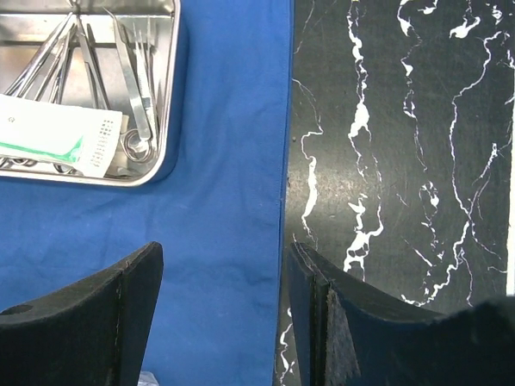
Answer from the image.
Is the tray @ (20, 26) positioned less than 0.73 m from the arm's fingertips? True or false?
true
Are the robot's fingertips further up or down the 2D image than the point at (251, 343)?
up
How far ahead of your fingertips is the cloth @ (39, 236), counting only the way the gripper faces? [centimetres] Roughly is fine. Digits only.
9
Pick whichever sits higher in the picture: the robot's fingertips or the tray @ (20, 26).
the tray @ (20, 26)
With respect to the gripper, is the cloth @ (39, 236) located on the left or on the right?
left
